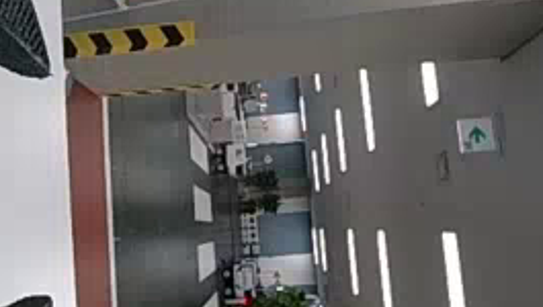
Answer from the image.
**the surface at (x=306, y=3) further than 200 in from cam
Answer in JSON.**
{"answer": false}

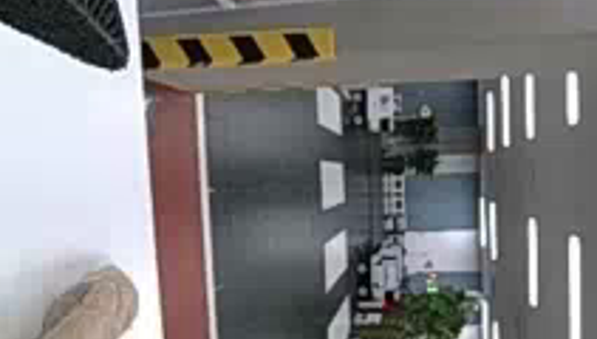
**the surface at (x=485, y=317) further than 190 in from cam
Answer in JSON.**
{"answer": true}

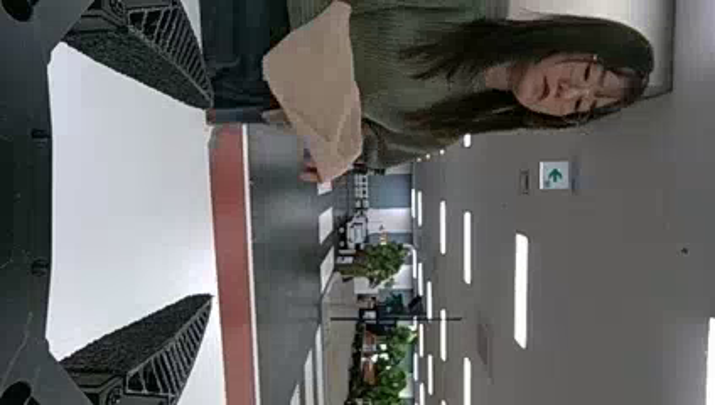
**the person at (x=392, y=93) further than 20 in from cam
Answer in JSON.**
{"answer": true}

